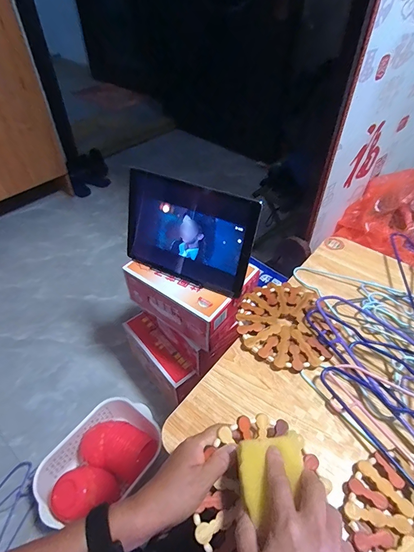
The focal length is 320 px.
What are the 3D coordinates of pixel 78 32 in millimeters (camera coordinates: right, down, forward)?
(-900, -1707, 2274)

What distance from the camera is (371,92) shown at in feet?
2.331

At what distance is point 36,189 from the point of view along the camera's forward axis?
1.637 metres

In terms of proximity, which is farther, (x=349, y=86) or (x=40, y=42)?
(x=40, y=42)

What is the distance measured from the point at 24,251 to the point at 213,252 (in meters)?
1.117

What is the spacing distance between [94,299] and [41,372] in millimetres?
320

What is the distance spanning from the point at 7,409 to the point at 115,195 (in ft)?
3.861

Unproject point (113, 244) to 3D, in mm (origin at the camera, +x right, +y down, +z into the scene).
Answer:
(-432, -145, 1504)

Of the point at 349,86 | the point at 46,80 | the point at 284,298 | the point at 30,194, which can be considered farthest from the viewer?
the point at 30,194

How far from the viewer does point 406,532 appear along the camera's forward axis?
34.2cm

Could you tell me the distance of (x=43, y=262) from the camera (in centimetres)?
140.1

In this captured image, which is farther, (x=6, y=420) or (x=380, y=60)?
(x=6, y=420)

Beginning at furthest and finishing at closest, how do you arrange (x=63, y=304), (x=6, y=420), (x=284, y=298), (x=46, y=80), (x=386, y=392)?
(x=46, y=80)
(x=63, y=304)
(x=6, y=420)
(x=284, y=298)
(x=386, y=392)

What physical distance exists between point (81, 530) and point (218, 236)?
50.6 centimetres

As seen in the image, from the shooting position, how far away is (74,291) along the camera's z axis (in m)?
1.296

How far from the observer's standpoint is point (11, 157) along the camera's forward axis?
1377 millimetres

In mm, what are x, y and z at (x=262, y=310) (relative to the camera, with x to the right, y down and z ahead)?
(93, 59, 550)

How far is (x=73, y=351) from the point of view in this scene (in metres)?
1.103

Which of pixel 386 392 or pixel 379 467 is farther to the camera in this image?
pixel 386 392

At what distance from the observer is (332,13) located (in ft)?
4.813

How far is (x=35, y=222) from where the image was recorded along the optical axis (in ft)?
5.094

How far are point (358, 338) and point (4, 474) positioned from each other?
94.0cm

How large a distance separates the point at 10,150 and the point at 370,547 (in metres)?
1.627
